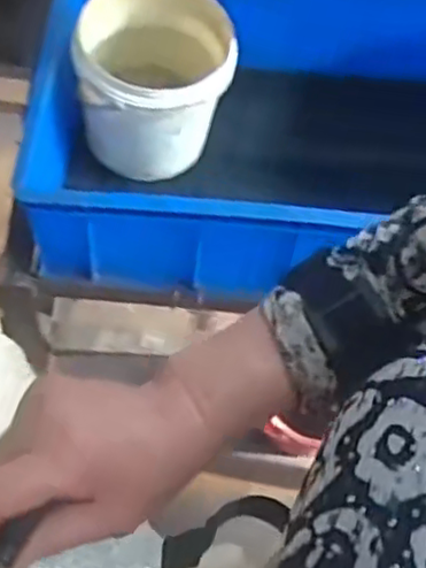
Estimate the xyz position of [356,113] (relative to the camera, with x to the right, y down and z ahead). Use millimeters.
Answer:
(182, -219, 965)

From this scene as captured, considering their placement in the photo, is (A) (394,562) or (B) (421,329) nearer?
(A) (394,562)

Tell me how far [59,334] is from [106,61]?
525 mm

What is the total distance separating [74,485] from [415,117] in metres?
0.814

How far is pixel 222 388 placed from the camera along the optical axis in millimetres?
352

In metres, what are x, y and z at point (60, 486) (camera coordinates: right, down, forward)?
(-0.065, 0.086, 0.303)

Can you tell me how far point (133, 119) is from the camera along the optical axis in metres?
0.725

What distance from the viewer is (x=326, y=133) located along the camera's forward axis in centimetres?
92.2

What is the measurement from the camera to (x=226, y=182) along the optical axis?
86.2 cm

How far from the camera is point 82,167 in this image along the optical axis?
2.668 ft

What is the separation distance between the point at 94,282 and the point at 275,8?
37.7cm

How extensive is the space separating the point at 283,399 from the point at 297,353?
24mm

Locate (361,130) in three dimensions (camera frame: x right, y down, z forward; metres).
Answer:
(0.186, -0.195, 0.957)

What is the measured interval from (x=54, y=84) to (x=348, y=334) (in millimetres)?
472

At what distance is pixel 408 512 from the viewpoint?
220 mm

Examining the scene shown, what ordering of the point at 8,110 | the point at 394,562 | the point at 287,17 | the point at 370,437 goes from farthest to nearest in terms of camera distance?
the point at 8,110, the point at 287,17, the point at 370,437, the point at 394,562

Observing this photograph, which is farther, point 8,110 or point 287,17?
point 8,110

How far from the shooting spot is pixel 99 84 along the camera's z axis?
69.2 centimetres

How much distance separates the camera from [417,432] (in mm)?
238

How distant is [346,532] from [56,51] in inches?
23.80

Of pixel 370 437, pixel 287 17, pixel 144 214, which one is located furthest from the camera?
pixel 287 17

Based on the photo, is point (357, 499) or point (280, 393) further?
point (280, 393)

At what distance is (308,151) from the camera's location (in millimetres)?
918
